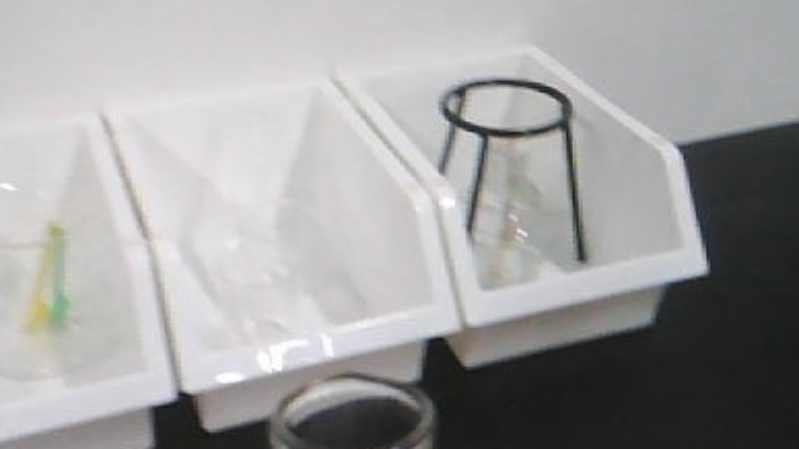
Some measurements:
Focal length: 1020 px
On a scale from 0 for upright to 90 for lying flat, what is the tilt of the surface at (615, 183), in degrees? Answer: 8°.
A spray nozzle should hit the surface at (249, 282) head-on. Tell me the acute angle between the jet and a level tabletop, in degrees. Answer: 87°.
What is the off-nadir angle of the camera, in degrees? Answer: 59°.
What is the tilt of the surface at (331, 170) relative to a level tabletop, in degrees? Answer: 81°.
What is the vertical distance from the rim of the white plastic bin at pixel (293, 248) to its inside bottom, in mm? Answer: 107 millimetres.
